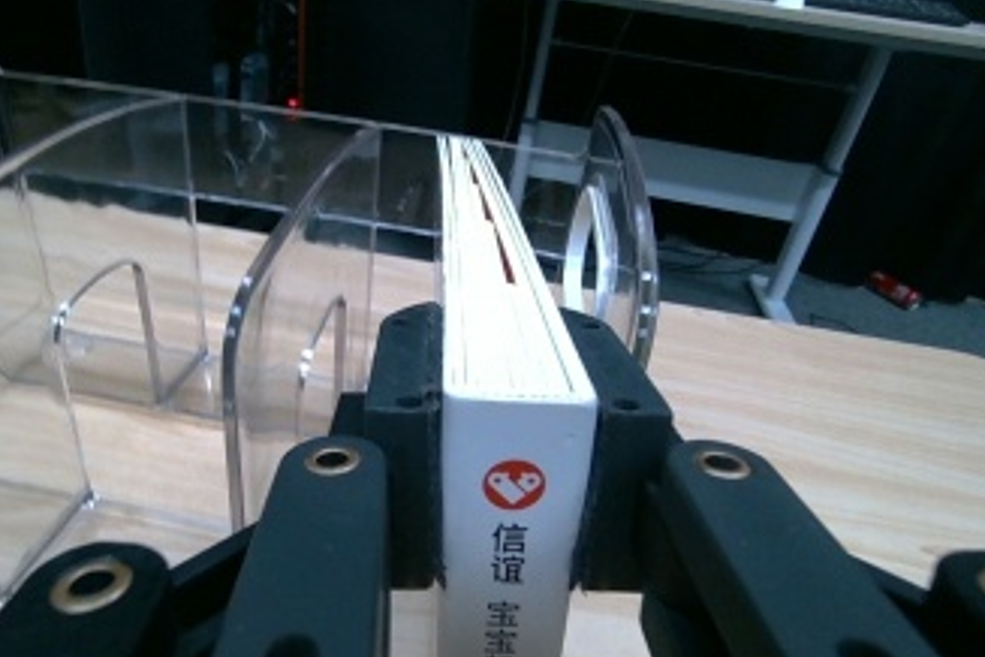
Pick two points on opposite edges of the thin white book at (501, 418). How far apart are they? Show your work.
Physical span ≈ 1.7 cm
Edge pixels: (441, 418), (594, 418)
Apparent span = 594 - 441 = 153 px
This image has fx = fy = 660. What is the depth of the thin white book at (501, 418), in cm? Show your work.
Depth = focal length · physical span / apparent span = 660 · 1.7 / 153 = 7.3 cm
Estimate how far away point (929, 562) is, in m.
0.256
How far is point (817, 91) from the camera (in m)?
1.534
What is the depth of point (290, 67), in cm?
155.1
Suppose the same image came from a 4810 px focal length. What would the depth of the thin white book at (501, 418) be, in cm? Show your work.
Depth = focal length · physical span / apparent span = 4810 · 1.7 / 153 = 53.4 cm
